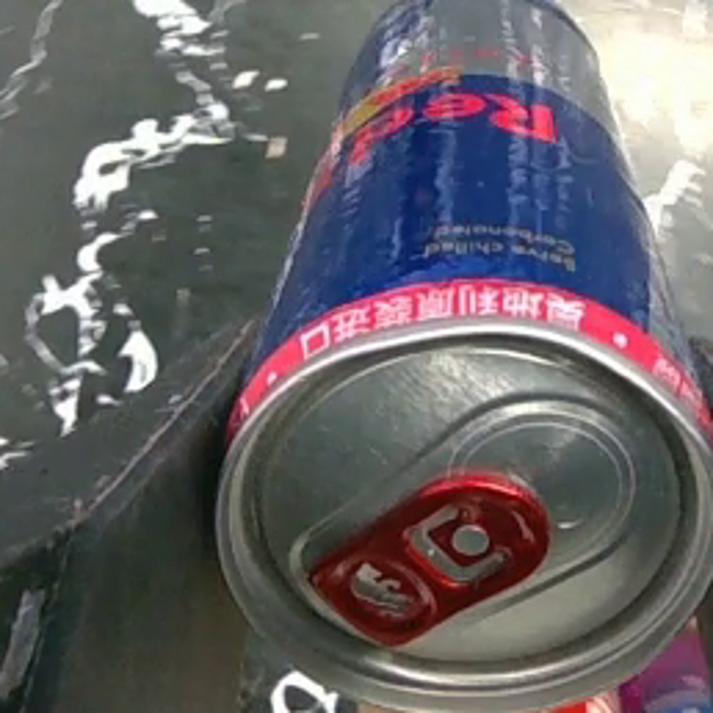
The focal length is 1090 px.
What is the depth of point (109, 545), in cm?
8.3
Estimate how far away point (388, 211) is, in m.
0.119
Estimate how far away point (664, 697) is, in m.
0.364
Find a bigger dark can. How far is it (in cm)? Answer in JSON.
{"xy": [473, 487], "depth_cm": 10.3}
